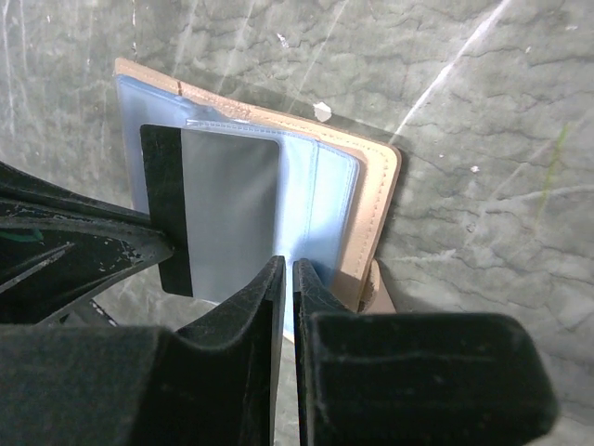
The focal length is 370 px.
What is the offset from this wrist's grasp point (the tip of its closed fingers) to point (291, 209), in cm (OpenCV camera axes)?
(-0.2, -2.1, -0.8)

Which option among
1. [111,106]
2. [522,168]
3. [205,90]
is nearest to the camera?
[522,168]

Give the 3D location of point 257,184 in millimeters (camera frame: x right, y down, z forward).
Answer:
(-18, -14, 141)

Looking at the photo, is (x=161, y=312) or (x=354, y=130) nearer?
(x=354, y=130)

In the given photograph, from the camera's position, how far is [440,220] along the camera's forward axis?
0.386 feet

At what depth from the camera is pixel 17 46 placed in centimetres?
26.3

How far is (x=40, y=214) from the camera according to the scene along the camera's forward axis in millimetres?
140

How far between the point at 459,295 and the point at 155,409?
11.2 cm

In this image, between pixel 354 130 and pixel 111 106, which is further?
pixel 111 106

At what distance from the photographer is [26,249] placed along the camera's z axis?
0.143 m

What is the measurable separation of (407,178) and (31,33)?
10.87 inches

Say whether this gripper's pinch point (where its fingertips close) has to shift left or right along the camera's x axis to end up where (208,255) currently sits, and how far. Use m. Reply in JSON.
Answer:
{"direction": "left", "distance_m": 0.039}

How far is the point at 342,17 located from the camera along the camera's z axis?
117 millimetres

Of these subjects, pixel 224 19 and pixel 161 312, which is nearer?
pixel 224 19

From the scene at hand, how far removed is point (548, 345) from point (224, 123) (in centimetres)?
13.7

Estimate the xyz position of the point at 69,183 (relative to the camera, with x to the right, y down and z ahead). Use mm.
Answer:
(-183, -29, 282)

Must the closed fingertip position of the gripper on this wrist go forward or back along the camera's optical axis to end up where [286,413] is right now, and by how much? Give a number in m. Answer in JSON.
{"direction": "forward", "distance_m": 0.052}

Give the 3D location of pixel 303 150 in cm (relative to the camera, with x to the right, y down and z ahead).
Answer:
(0.0, -2.5, 13.1)

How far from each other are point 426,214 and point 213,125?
0.090 metres

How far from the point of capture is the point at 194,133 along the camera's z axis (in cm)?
13.6

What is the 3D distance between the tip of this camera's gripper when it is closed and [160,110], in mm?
93

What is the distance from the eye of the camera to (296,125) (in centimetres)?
13.4

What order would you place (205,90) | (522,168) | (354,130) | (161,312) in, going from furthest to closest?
(161,312)
(205,90)
(354,130)
(522,168)

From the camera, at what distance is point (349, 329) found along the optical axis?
3.4 cm

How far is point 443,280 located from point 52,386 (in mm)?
115

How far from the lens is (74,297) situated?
15.7 centimetres

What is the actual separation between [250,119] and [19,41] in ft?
0.756
